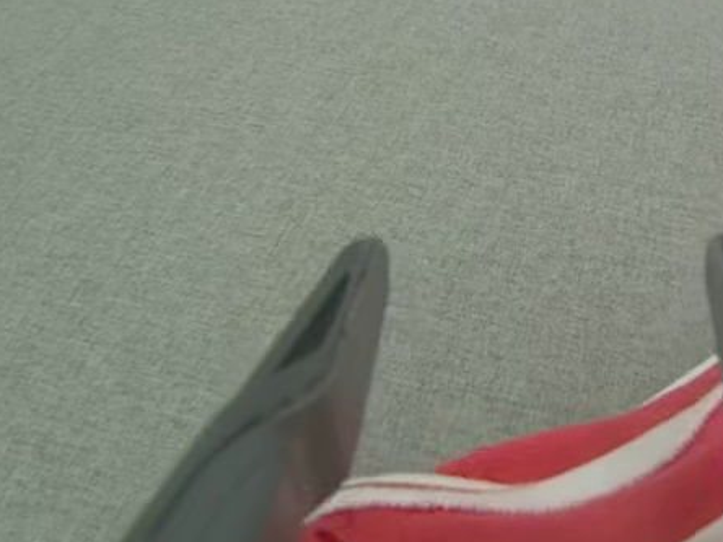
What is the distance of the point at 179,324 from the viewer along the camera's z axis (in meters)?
0.24

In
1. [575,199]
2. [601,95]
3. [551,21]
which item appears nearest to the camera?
[575,199]

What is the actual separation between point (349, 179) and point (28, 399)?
0.11 metres

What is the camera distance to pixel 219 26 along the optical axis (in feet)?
1.09

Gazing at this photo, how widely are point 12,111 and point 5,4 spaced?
8.1cm

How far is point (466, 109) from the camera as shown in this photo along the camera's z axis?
278mm

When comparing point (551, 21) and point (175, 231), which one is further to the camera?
point (551, 21)

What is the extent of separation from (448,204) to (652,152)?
73mm

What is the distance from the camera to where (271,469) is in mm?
81

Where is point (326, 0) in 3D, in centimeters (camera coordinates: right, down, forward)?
(-1.4, -11.4, 33.5)

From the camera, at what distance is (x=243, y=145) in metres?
0.28

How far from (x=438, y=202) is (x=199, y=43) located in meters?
0.13

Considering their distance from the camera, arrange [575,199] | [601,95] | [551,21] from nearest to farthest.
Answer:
1. [575,199]
2. [601,95]
3. [551,21]

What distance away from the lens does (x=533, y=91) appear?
0.28 metres

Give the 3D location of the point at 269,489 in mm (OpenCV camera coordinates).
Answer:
(-8, 21, 80)

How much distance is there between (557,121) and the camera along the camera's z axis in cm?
26.9

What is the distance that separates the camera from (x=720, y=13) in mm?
311

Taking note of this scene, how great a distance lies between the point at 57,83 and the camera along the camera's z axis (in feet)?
1.05

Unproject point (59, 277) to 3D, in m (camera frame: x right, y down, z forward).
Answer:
(-0.087, 0.001, 0.255)

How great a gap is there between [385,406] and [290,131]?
0.376 feet

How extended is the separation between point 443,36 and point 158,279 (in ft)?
0.48
